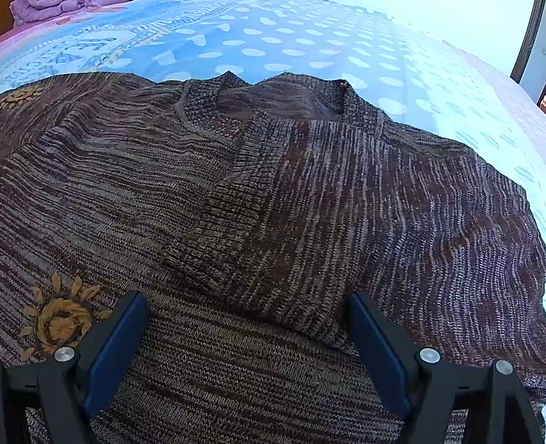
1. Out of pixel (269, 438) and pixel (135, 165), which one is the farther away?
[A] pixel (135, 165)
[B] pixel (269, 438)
[A] pixel (135, 165)
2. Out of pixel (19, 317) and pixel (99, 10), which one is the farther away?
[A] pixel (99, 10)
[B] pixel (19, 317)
[A] pixel (99, 10)
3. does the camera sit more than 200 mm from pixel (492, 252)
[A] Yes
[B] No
[B] No
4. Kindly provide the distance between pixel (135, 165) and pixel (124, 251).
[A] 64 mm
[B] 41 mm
[A] 64 mm
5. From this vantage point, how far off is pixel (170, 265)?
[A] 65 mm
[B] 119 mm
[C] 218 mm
[B] 119 mm
